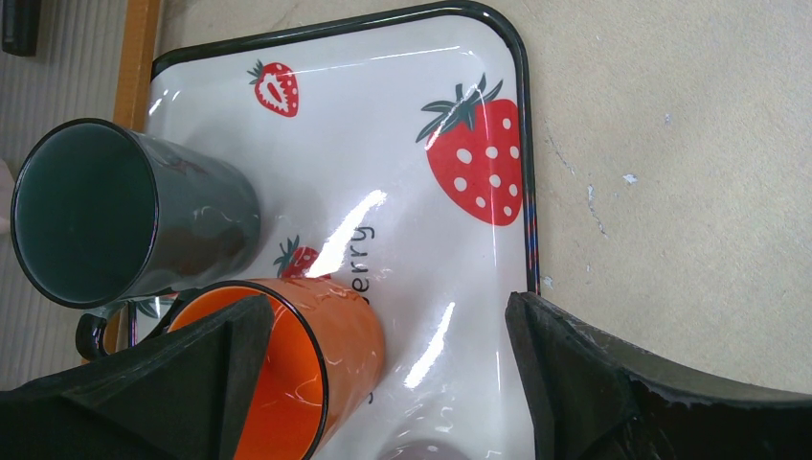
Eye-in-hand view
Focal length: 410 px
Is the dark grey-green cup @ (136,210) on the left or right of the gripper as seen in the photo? left
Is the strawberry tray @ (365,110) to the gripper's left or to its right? left
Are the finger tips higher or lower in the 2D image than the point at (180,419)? higher
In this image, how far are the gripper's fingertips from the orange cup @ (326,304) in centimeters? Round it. 6 cm
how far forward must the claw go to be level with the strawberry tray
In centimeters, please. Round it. 15 cm
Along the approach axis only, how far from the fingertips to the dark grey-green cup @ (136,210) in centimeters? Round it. 10 cm
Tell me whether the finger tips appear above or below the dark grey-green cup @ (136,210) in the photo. below
